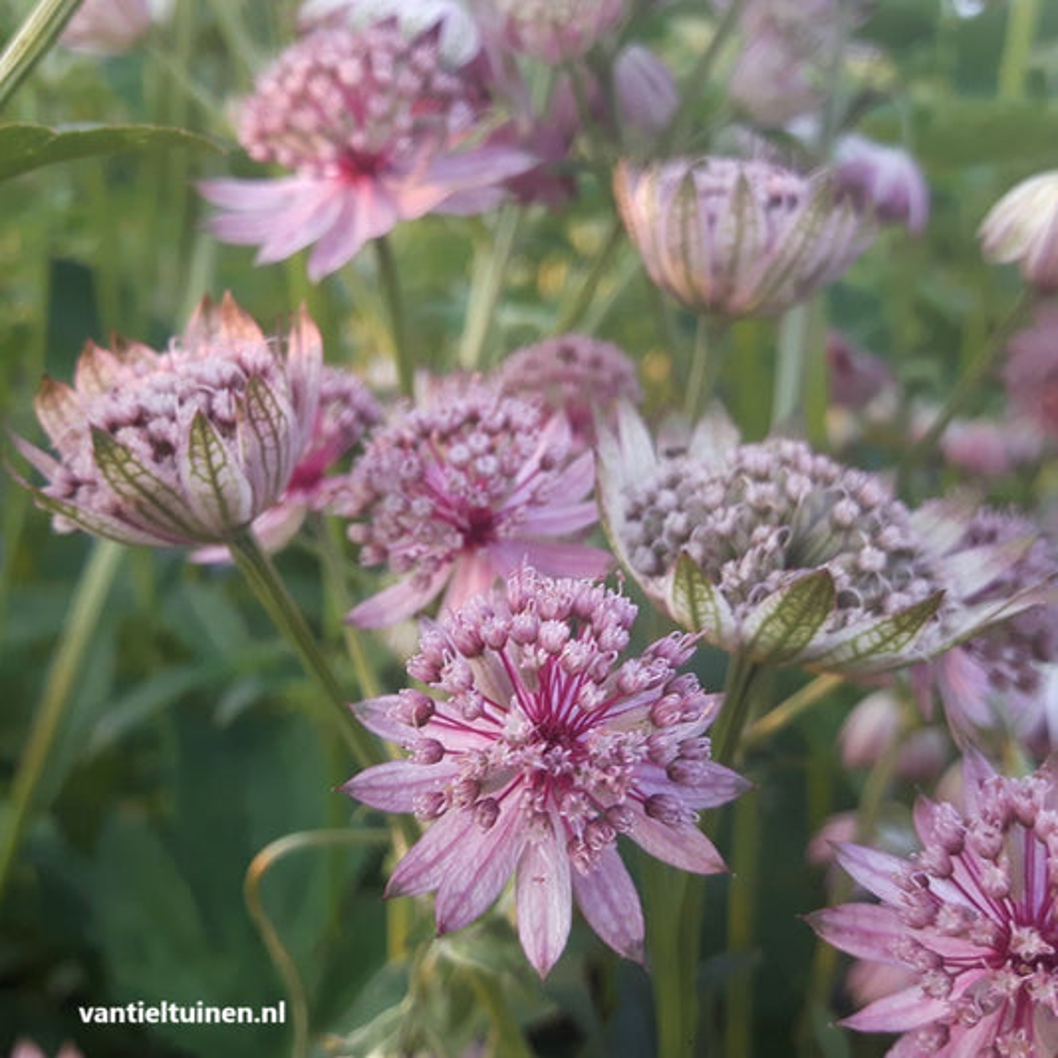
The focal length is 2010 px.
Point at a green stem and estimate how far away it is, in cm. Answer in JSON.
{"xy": [300, 640], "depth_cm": 15.0}
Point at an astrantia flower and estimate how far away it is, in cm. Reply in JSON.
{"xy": [791, 552], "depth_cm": 15.9}
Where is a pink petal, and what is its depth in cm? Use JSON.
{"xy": [544, 902], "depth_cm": 13.2}
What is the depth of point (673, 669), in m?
0.138
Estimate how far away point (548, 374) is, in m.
0.185
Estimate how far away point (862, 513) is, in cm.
16.0
